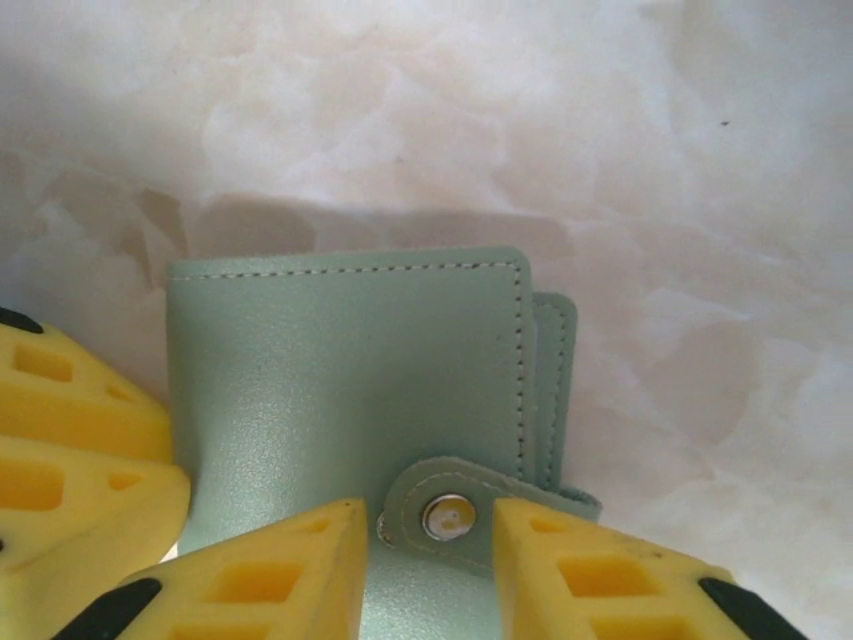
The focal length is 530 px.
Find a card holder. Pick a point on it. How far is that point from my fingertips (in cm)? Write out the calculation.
Where the fingertips would meet: at (430, 523), depth ≈ 9.3 cm
Card holder: at (383, 376), depth ≈ 9.7 cm
Ahead = object depth − fingertip depth = 9.7 − 9.3 = 0.4 cm
Right of the fingertips ≈ -0.9 cm
Down from the fingertips ≈ -2.6 cm
Distance = √(ahead² + right² + down²) = √(0.4² + (-0.9)² + (-2.6)²) = 2.8 cm
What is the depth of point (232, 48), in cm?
10.7
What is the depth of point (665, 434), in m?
0.11
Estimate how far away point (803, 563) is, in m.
0.11
